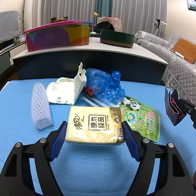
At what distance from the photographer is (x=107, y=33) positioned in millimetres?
280

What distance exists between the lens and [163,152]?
0.190 feet

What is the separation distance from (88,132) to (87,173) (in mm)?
77

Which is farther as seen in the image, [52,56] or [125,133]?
[52,56]

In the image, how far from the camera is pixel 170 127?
17.7cm

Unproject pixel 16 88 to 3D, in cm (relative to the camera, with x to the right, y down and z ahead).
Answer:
(-28.9, -3.5, 23.5)

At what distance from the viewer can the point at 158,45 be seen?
1.139 meters

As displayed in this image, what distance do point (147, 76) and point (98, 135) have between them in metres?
0.283

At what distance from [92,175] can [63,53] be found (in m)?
0.296

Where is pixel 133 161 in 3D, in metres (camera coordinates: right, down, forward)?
(0.063, 0.110, 0.125)

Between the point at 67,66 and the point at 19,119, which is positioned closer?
the point at 19,119

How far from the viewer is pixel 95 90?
18.8cm

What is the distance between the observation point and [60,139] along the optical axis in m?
0.084

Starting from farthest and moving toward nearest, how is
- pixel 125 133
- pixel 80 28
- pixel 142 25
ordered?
pixel 142 25 > pixel 80 28 > pixel 125 133

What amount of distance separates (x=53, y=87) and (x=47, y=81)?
6.6cm

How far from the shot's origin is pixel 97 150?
0.141 meters

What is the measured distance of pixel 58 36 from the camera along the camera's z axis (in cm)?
22.6
